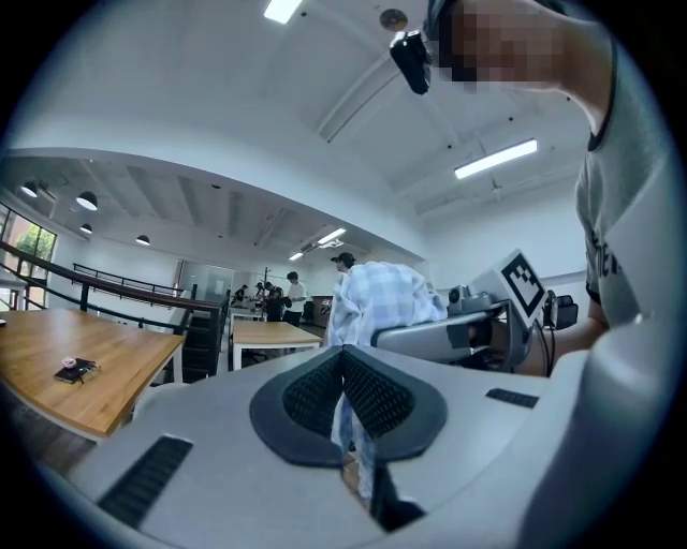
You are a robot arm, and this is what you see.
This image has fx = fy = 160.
- Can you tell how far point [407, 165] is from the camera (m)?
- About 2.32 m
- From point [260, 149], how far is point [454, 231] (m)?
- About 3.48 m
- Tell me if point [454, 231] is nearer to the camera than 2 m. Return a boolean.
- False
